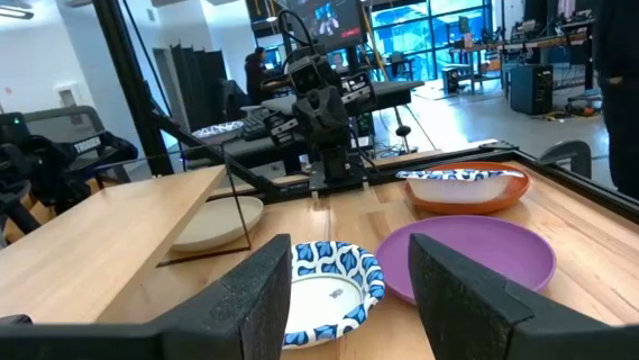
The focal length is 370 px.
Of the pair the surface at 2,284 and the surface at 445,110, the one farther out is the surface at 445,110.
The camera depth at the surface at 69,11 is 416.3 cm.
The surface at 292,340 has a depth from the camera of 31.8 cm.
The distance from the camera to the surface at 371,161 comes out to 83.4 cm.
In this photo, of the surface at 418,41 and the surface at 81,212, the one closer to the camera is the surface at 81,212.
